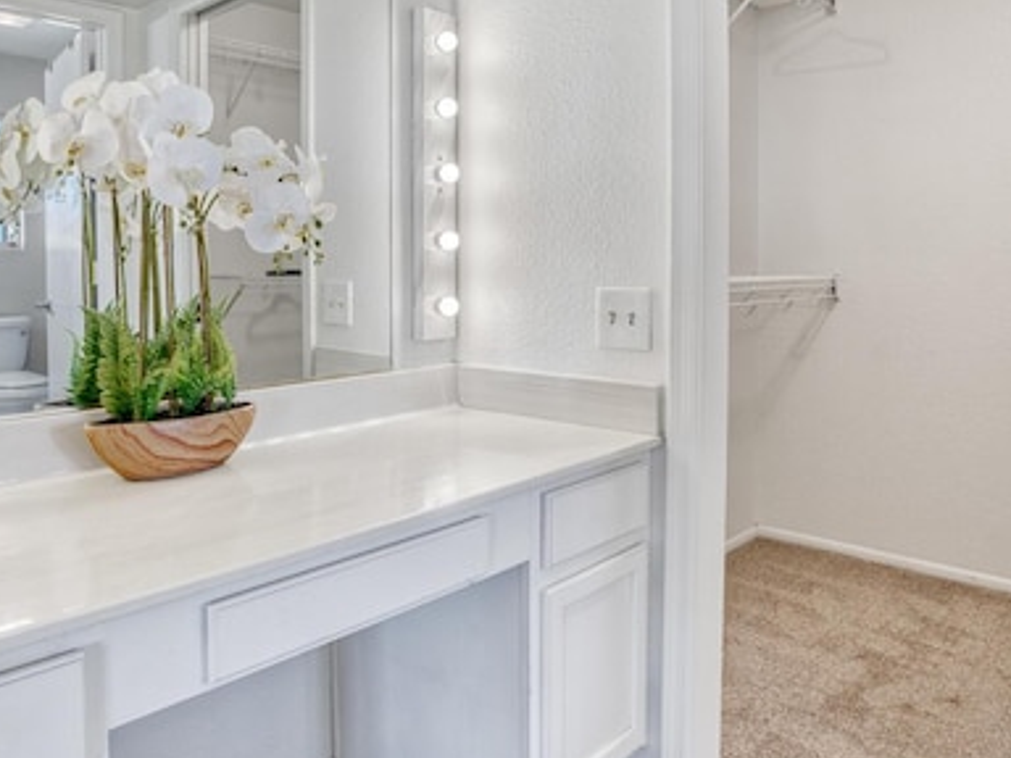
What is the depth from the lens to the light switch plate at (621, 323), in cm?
172.2
